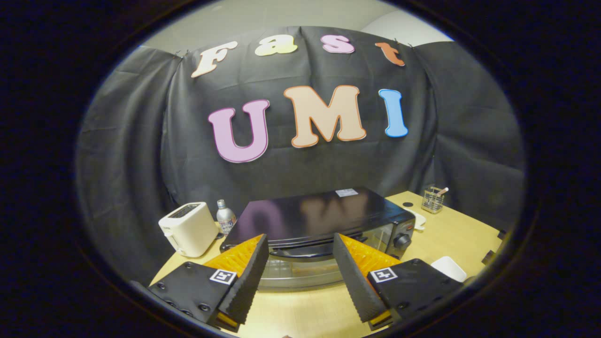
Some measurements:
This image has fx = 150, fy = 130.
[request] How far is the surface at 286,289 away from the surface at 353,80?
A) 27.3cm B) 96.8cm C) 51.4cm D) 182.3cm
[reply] B)
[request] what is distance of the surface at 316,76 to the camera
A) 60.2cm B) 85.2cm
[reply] A)
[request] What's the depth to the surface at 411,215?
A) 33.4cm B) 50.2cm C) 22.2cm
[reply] C)
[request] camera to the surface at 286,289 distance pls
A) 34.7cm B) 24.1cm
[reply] B)
